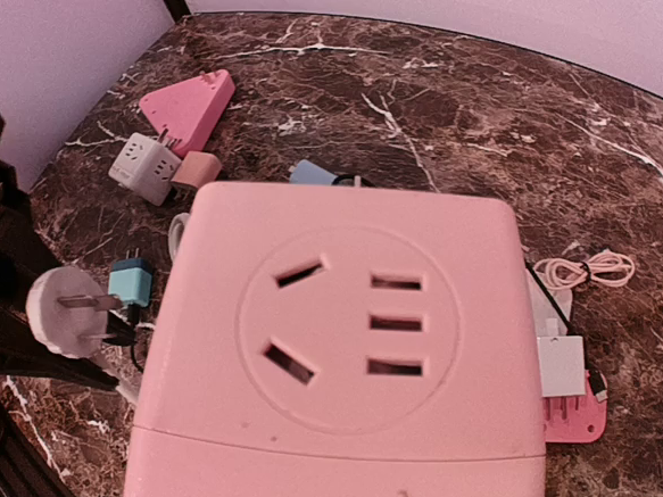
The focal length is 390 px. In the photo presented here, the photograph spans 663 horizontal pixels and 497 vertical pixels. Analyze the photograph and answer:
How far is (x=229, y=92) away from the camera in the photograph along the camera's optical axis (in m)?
0.46

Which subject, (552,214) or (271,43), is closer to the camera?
(552,214)

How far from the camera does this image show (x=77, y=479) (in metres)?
0.28

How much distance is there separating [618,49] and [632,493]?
1.670ft

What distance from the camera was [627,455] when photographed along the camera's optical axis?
21.4cm

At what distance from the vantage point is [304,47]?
1.642 feet

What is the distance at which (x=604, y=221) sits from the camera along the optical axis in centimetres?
30.6

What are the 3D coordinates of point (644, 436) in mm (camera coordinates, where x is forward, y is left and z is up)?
(217, -251, -149)

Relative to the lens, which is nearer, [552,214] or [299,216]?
[299,216]

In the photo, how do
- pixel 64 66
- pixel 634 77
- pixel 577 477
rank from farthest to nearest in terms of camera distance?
pixel 64 66
pixel 634 77
pixel 577 477

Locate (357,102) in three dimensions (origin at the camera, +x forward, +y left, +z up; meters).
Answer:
(0.426, -0.030, 0.167)

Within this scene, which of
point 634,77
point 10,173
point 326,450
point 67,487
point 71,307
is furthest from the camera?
point 634,77

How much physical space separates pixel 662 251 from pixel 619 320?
3.70 inches

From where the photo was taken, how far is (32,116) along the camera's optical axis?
494 mm

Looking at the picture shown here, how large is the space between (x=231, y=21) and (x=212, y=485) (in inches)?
27.98

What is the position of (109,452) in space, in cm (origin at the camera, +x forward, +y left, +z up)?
(28.9, 20.8, -18.9)

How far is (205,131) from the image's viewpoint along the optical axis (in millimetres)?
432

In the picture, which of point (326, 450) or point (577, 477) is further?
point (577, 477)

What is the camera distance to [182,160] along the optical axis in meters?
0.41

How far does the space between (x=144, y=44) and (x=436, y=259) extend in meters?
0.82

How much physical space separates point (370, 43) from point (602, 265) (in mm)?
397

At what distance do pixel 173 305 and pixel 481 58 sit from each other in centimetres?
50.2

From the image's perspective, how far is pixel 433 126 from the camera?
1.279 feet
